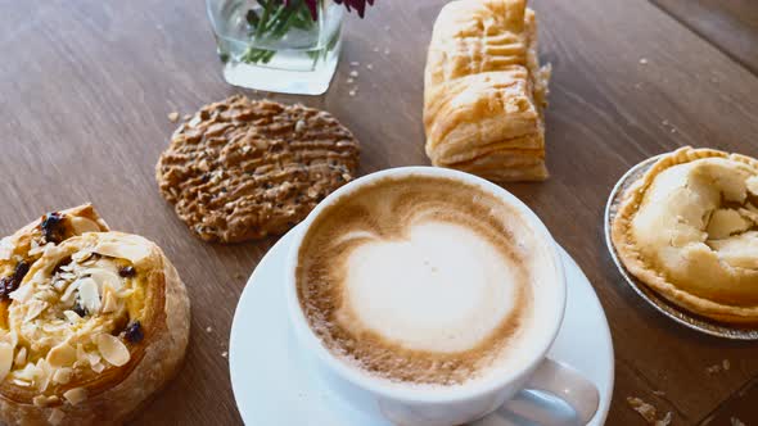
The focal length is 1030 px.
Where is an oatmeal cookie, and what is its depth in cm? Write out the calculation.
Location: (253, 167)
Endpoints: (161, 187), (356, 144)
Size in pixels = √((356 - 161)² + (187 - 144)²) = 200 px
True size ≈ 9.2 cm
Depth = focal length · true size / size in pixels = 1030 · 9.2 / 200 = 47.4 cm
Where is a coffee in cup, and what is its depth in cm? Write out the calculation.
Location: (428, 281)
Endpoints: (297, 258), (562, 307)
Size in pixels = √((562 - 297)² + (307 - 258)²) = 269 px
True size ≈ 9.6 cm
Depth = focal length · true size / size in pixels = 1030 · 9.6 / 269 = 36.8 cm
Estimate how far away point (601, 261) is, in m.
0.460
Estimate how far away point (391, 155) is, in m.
0.494
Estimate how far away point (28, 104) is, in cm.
50.6
